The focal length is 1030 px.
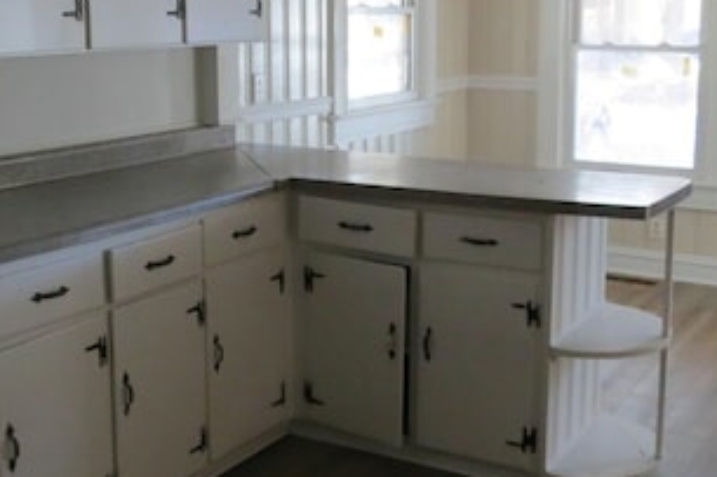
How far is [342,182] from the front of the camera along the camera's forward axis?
3305 mm

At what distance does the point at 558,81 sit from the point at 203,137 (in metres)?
2.81

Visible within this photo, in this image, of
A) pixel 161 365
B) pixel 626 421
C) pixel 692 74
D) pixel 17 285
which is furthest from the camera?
pixel 692 74

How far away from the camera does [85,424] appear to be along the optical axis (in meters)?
2.74

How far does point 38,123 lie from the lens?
10.8ft

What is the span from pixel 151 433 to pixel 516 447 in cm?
111

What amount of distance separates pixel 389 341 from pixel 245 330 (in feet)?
1.53

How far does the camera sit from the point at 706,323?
503cm

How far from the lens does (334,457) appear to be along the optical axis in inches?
137

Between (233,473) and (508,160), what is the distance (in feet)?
11.2

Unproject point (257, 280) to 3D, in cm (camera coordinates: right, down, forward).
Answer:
(-33, 13, 333)

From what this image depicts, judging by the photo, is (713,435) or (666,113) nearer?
(713,435)

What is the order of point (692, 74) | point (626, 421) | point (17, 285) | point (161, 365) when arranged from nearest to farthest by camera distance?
point (17, 285), point (161, 365), point (626, 421), point (692, 74)

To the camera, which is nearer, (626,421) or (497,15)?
(626,421)

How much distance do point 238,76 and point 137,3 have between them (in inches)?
35.5

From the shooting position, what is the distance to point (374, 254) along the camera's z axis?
3.34 meters

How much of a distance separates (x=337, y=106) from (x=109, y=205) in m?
2.07

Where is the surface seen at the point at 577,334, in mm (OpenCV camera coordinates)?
(672, 294, 3202)

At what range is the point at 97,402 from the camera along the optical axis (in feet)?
9.07

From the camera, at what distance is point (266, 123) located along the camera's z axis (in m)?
4.32

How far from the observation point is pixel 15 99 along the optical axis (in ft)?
10.5

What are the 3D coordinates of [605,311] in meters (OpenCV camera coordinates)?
(0.81, 0.24, 3.40)

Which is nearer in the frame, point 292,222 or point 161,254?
point 161,254
